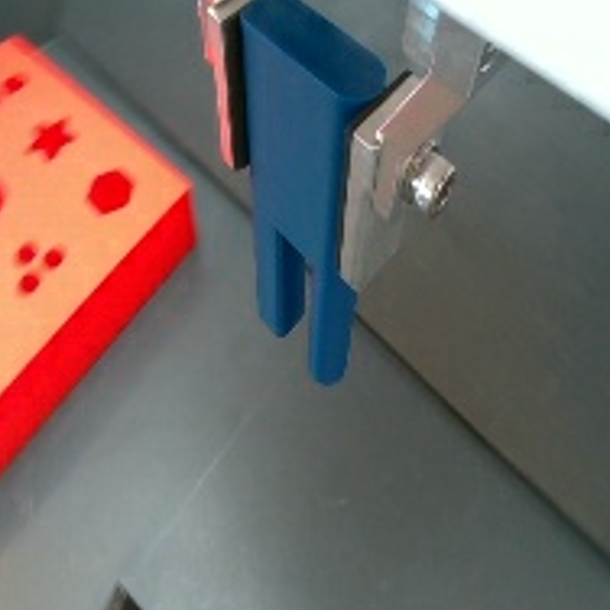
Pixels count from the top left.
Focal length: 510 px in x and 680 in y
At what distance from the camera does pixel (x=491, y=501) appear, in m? Estimated at 0.337 m.
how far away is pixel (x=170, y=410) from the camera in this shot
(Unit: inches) The camera is 13.9 in from pixel (x=170, y=410).
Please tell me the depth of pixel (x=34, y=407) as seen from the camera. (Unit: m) 0.329 m from the camera.
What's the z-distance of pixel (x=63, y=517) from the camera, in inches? Roughly 12.5 in from the viewpoint.
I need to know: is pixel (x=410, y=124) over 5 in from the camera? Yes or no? No
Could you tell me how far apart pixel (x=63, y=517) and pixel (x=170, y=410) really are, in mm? Around 84 mm.
